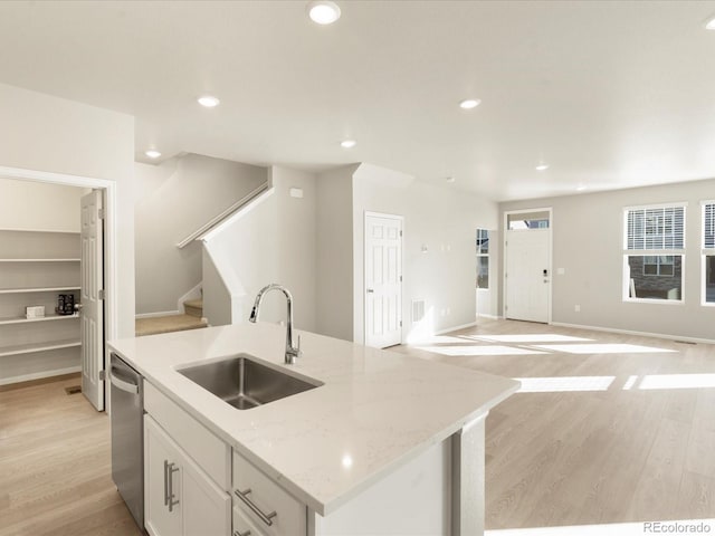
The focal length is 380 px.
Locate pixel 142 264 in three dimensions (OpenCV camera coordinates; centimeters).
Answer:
(-306, -6, 545)

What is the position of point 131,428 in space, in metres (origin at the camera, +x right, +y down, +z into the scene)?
(-1.11, 0.78, 1.87)

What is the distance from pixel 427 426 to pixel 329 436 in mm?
293

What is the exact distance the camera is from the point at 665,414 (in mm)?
3307

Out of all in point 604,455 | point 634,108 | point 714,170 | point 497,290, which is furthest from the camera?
point 497,290

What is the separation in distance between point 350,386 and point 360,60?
6.55 feet

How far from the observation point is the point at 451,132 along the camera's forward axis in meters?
3.77

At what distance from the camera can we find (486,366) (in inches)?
185

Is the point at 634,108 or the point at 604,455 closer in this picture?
the point at 604,455

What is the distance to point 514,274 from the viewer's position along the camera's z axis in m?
8.12

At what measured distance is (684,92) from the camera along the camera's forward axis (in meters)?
2.85

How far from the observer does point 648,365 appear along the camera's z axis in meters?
4.78

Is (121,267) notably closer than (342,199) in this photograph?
Yes

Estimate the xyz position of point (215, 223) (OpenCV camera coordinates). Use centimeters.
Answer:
(-221, -69, 594)

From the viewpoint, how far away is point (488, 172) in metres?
5.53

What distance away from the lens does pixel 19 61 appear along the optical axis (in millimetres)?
2414

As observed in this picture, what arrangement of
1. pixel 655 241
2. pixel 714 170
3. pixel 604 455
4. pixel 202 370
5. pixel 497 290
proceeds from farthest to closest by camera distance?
pixel 497 290 > pixel 655 241 > pixel 714 170 > pixel 604 455 > pixel 202 370

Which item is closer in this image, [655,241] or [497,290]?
[655,241]

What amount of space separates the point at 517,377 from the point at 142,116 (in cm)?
455

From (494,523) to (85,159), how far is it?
12.5 ft

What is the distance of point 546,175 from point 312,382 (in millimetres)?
5485

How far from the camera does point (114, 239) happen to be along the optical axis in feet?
10.7

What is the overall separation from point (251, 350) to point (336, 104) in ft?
6.88
